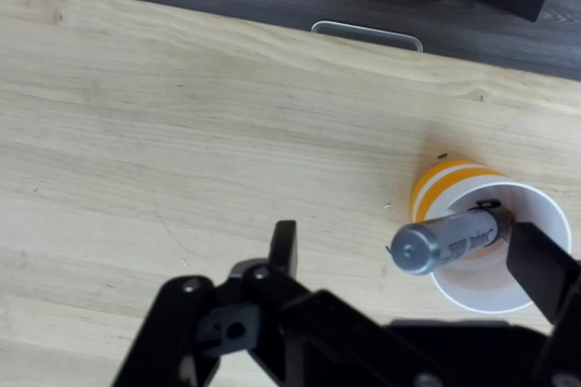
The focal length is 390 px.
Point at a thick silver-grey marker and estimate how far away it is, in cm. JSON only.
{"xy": [460, 236], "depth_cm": 17.2}
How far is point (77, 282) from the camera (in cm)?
31.0
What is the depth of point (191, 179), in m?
0.285
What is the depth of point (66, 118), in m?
0.277
